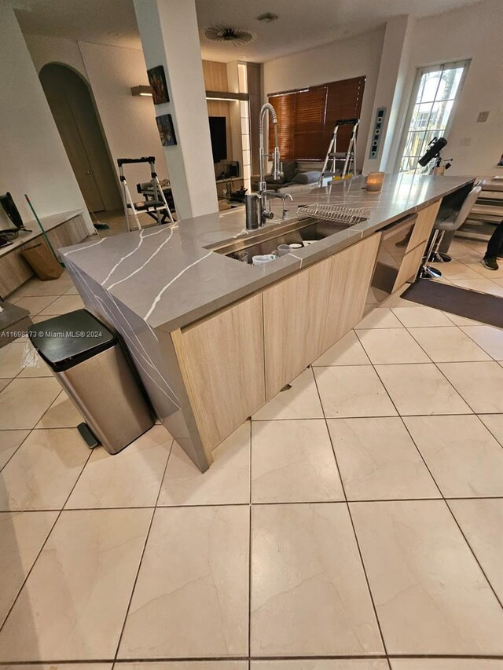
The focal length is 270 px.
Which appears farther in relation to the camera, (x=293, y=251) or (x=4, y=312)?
(x=4, y=312)

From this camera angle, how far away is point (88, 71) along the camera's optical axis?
15.2 feet

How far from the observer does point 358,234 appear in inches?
57.4

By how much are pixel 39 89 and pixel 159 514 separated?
539 cm

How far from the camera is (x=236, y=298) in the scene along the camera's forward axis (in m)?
0.97

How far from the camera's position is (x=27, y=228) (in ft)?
11.3

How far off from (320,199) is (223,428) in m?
1.92

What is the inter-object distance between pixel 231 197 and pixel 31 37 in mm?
3838

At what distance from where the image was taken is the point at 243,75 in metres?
6.11

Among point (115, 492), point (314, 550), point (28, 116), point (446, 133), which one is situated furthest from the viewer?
point (446, 133)

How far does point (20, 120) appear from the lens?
3.54m

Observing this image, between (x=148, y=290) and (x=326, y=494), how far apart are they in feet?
3.71

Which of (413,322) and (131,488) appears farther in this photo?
(413,322)

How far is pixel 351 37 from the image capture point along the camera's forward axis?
4816 millimetres

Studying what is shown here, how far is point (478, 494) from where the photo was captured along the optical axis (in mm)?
1170

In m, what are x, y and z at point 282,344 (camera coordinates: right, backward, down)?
(0.15, -1.35, 0.05)

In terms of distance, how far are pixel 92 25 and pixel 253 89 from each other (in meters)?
3.69

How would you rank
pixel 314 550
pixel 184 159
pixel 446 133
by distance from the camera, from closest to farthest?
pixel 314 550, pixel 184 159, pixel 446 133

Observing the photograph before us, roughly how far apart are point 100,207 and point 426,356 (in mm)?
7108

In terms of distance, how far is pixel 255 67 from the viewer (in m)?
6.23

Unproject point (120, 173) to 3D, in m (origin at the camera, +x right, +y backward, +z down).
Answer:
(-1.79, -3.71, -2.21)

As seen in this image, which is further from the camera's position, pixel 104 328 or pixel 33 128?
pixel 33 128

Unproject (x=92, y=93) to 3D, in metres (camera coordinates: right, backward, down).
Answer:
(-2.83, -4.82, -4.28)
